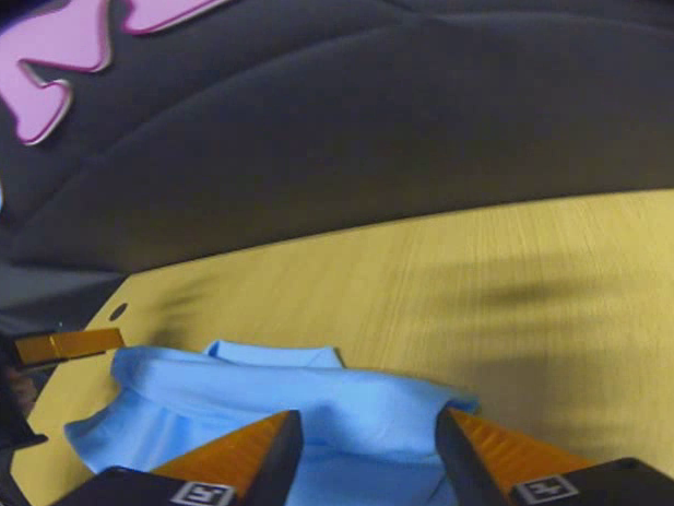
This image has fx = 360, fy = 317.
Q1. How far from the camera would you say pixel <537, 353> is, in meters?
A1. 0.179

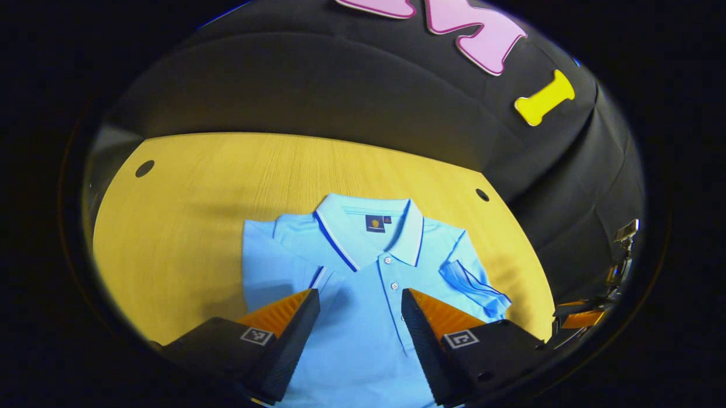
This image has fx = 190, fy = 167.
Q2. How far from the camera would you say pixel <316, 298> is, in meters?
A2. 0.133

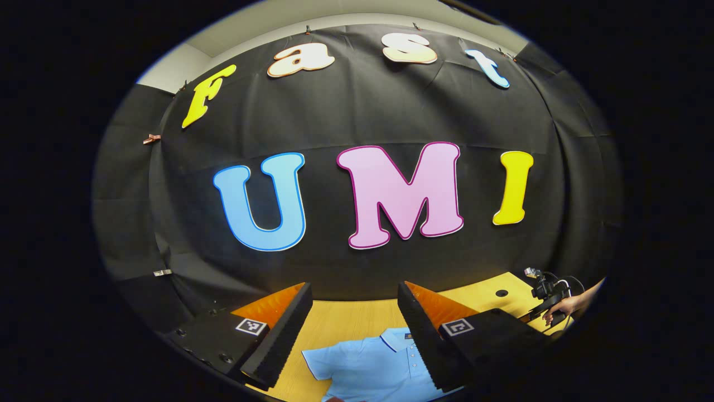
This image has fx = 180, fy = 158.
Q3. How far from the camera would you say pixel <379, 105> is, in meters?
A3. 0.409

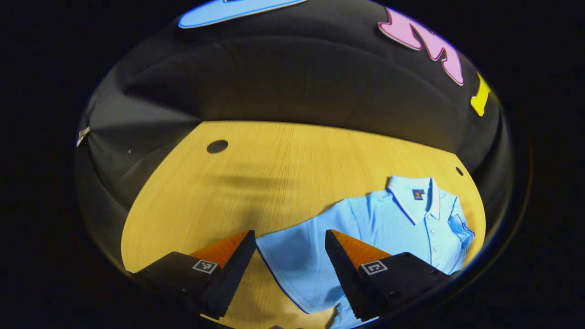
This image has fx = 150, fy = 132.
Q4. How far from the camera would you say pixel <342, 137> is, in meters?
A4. 0.341

